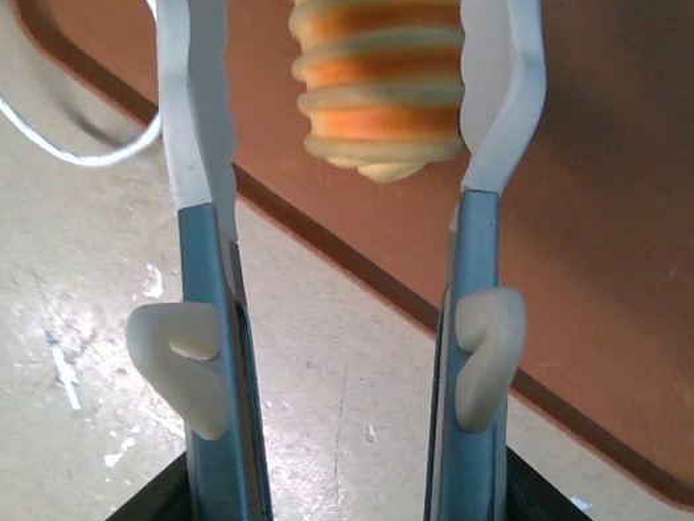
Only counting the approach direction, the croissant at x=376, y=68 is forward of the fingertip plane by 4.7 inches.
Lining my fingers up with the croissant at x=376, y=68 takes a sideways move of 0.4 inches to the right.
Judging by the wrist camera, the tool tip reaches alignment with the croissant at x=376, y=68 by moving up.
